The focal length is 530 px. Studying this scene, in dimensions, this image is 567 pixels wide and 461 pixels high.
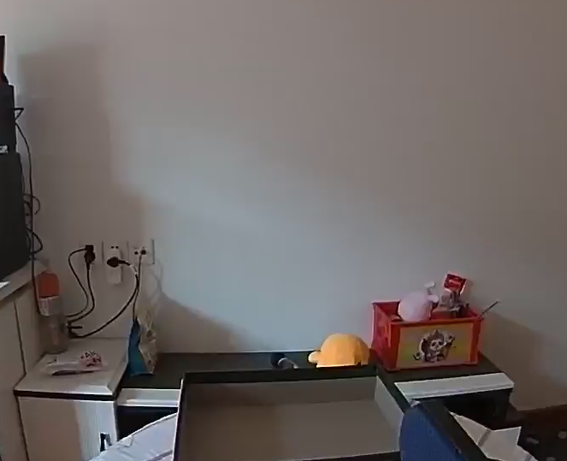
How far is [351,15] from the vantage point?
166.0 cm

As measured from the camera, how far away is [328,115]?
1.684 metres

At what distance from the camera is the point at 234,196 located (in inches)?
65.96

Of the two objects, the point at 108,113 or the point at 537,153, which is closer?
the point at 108,113

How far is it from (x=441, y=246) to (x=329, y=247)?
1.319 feet

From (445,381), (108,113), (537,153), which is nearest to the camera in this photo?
(445,381)

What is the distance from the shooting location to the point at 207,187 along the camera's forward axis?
5.457 feet

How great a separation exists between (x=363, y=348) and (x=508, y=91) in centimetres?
105.1

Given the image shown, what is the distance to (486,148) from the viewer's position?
1756 millimetres

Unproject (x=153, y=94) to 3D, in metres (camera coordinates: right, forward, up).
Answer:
(-0.405, 1.613, 0.439)

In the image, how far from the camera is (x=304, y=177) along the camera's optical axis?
1.694 metres

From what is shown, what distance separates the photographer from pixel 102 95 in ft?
5.224

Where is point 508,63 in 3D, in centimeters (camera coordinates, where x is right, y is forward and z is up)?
(84.2, 173.7, 59.9)

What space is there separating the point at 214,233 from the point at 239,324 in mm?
313

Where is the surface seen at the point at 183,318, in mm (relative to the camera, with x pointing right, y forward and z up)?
(-327, 1700, -291)

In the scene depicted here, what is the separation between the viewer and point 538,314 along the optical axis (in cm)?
185.0

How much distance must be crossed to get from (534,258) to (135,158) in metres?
1.467

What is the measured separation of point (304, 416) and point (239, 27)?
4.321ft

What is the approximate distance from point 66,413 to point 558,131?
1.931 metres

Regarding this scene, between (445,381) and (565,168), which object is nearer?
(445,381)

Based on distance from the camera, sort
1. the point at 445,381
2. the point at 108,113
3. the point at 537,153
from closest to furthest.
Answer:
1. the point at 445,381
2. the point at 108,113
3. the point at 537,153

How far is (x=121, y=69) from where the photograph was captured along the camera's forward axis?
1.591 m
